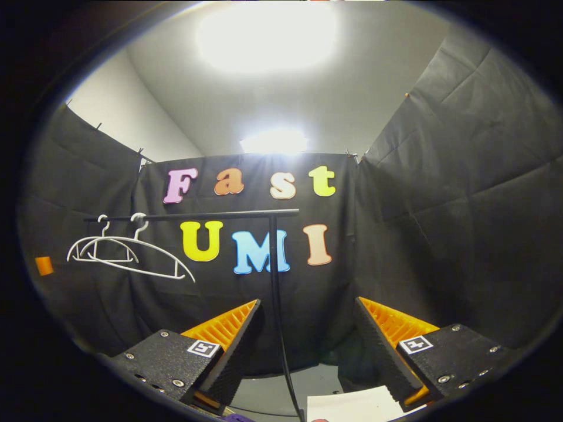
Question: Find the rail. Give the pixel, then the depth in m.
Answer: (194,215), 0.42 meters

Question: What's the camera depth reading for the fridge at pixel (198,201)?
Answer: can't see any fridge

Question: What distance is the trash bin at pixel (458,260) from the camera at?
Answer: not in the image

